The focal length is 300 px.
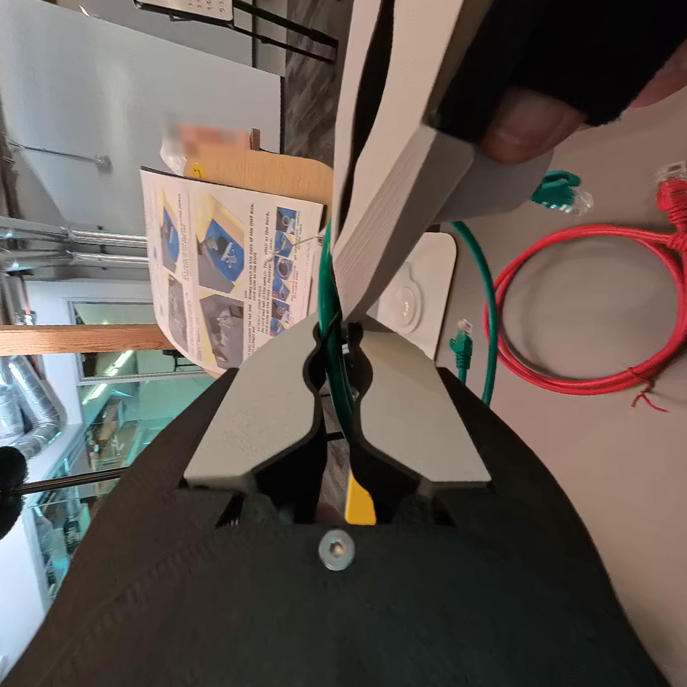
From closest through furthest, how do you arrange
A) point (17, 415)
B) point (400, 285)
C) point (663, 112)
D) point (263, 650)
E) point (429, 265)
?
point (263, 650) → point (663, 112) → point (429, 265) → point (400, 285) → point (17, 415)

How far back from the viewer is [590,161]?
0.250 metres

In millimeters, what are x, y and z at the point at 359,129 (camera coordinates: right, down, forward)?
(5, -61, 85)

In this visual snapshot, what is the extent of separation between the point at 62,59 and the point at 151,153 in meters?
1.044

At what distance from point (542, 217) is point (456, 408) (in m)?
0.294

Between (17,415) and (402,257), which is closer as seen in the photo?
(402,257)

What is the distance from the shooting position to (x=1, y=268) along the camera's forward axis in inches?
89.68

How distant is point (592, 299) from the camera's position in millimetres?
252

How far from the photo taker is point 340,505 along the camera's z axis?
2636 millimetres

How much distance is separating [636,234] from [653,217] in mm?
19

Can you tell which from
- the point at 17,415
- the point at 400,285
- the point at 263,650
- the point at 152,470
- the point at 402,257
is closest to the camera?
the point at 263,650

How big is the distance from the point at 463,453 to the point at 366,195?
66 mm

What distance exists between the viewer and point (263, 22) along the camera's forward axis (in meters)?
4.179

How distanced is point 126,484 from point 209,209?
404mm

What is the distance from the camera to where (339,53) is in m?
2.181

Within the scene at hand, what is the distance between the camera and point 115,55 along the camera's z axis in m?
3.203

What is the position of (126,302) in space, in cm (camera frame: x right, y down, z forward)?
(-246.4, -46.4, 337.8)

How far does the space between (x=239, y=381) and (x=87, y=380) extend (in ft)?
14.541

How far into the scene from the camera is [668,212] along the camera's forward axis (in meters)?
0.200

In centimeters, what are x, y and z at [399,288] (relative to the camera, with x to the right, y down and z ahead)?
(9.1, -8.8, 48.6)

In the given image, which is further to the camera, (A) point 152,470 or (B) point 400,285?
(B) point 400,285

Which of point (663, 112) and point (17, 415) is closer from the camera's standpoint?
point (663, 112)

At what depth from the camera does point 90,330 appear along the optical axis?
7.219ft
